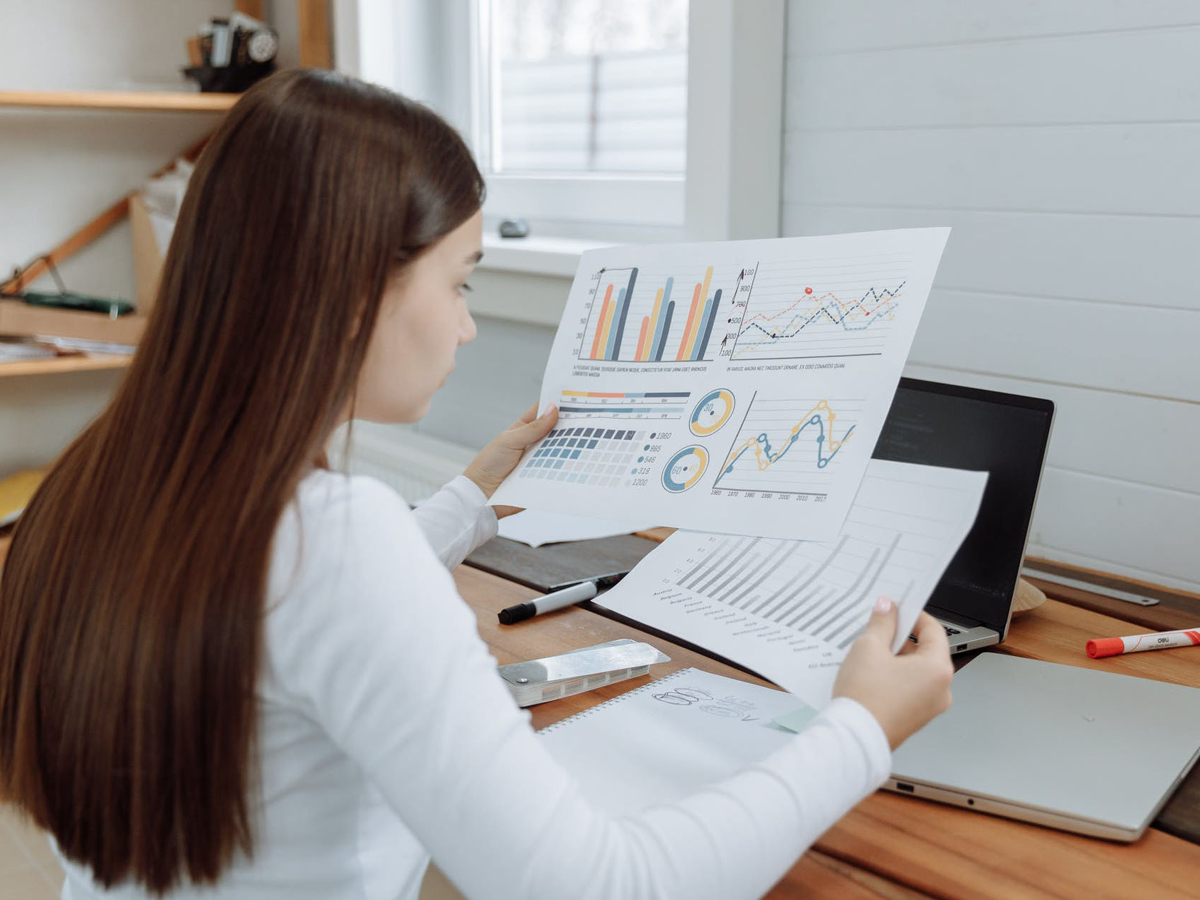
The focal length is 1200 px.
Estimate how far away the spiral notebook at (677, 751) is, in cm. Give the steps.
Edge pixels: (580, 789), (793, 696)
Actual size: about 17.3 cm
Size in pixels = sqrt((793 - 580)^2 + (789 - 696)^2) = 232 px
Depth = focal length * actual size / size in pixels = 1200 * 17.3 / 232 = 89.5 cm
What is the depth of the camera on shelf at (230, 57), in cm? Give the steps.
Edge pixels: (182, 69), (276, 69)
Actual size: about 19.4 cm
Size in pixels = 276 - 182 = 94 px
Depth = focal length * actual size / size in pixels = 1200 * 19.4 / 94 = 247.7 cm
